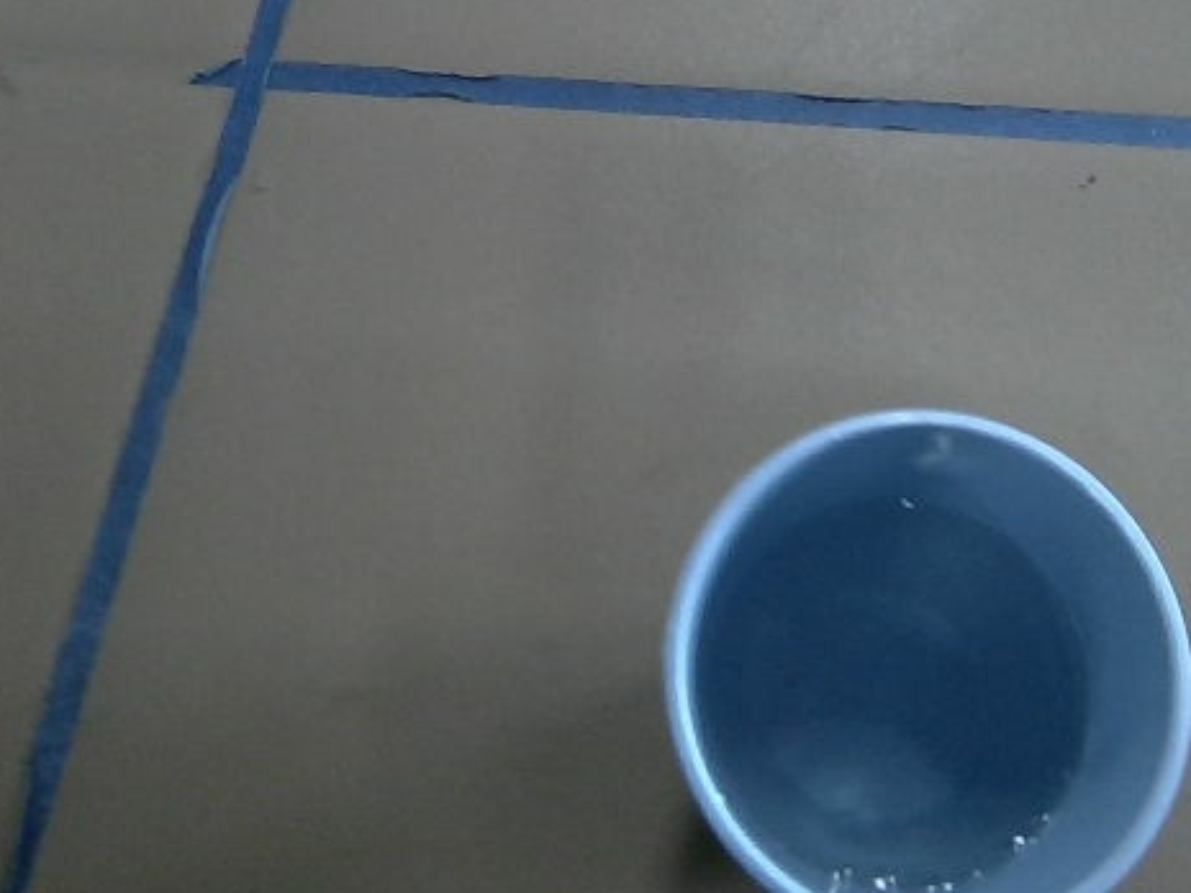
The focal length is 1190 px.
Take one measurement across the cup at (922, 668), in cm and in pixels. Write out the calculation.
True size ~ 8.3 cm
Edge pixels: (666, 668), (1189, 668)
Size in the image = 1189 - 666 = 523 px
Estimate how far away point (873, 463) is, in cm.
21.6
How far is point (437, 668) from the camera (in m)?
0.281
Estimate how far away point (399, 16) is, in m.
0.353
